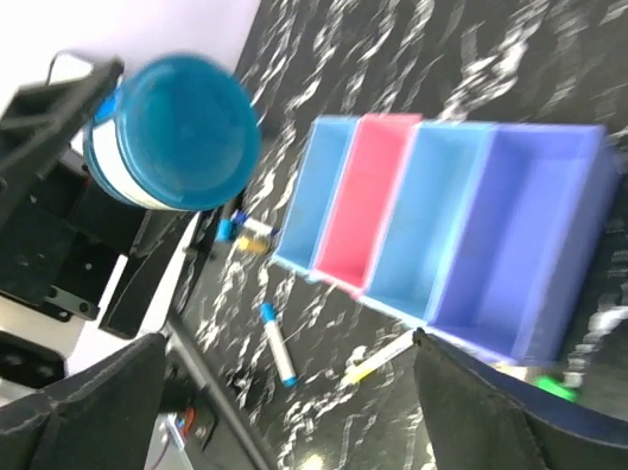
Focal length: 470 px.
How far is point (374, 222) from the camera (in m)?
0.48
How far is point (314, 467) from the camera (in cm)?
55.2
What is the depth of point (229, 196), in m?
0.21
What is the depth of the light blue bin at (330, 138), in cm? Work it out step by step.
Physical span ≈ 17.0 cm
Edges: (290, 269), (337, 117)
Span in pixels = √((337 − 290)² + (269 − 117)²) = 159 px
Depth = focal length × physical span ÷ span in pixels = 470 × 17.0 ÷ 159 = 50.3 cm
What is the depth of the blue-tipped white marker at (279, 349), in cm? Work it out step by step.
Physical span ≈ 12.1 cm
Edges: (264, 304), (291, 386)
Span in pixels = √((291 − 264)² + (386 − 304)²) = 86 px
Depth = focal length × physical span ÷ span in pixels = 470 × 12.1 ÷ 86 = 66.1 cm
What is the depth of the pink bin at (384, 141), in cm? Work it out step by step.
Physical span ≈ 16.8 cm
Edges: (337, 284), (392, 114)
Span in pixels = √((392 − 337)² + (284 − 114)²) = 179 px
Depth = focal length × physical span ÷ span in pixels = 470 × 16.8 ÷ 179 = 44.1 cm
